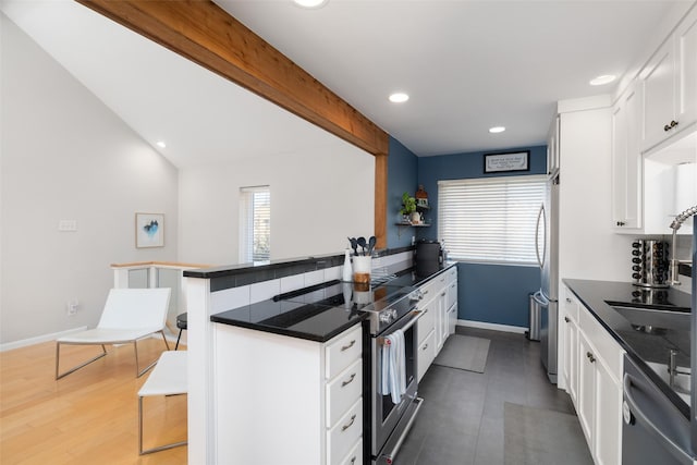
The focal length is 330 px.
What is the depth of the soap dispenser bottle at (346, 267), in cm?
257.8
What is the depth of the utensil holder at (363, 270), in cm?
249.2
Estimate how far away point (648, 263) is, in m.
2.322
